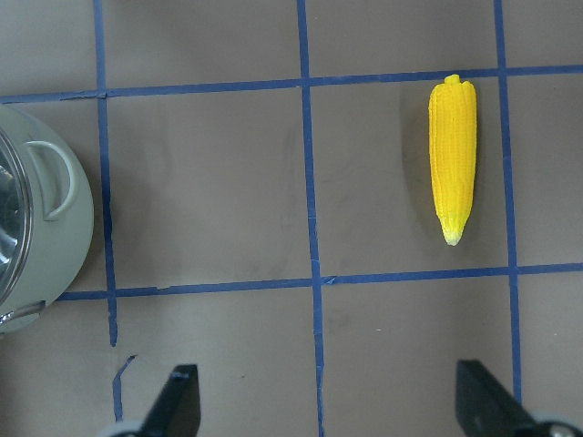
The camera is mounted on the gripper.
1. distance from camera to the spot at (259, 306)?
20.0 inches.
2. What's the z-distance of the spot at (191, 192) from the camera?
19.8 inches.
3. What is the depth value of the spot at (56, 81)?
19.6 inches.
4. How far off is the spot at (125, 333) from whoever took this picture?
20.0 inches.
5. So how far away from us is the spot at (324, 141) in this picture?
19.8 inches.
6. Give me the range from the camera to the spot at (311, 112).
19.8 inches.
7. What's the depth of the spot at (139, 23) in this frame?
19.6 inches.
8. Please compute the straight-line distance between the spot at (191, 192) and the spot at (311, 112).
6.8 inches.
